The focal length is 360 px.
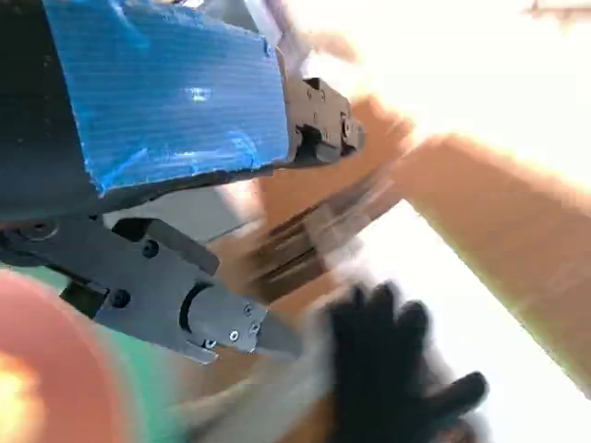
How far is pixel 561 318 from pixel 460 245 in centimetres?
63.9

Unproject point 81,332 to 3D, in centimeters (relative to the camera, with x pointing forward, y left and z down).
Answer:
(29.0, 17.2, 8.8)

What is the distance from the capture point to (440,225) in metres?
2.378

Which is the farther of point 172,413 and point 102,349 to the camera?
point 172,413

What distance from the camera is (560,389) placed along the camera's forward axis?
5.600 ft

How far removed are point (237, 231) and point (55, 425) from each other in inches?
33.02

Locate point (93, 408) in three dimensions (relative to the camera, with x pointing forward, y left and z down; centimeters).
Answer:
(28.5, 16.0, 14.7)

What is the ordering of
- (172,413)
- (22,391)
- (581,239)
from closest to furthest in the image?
(22,391), (172,413), (581,239)

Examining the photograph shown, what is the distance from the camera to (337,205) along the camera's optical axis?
2916 mm

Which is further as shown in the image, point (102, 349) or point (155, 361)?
point (155, 361)

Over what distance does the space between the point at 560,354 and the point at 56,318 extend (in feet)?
7.128

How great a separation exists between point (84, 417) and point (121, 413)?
0.093 ft

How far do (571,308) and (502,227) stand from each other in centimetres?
56.2

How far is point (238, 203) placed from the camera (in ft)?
3.500

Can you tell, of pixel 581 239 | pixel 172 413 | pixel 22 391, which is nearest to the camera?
pixel 22 391

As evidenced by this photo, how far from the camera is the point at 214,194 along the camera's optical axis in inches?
40.32

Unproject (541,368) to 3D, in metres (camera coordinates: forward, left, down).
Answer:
(1.780, -1.228, 0.720)

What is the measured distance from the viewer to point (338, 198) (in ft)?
9.574

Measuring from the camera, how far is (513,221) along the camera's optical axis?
7.113 feet

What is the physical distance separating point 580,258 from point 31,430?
236.0 cm

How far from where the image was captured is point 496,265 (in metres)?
2.072

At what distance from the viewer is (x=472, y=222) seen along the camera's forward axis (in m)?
2.282
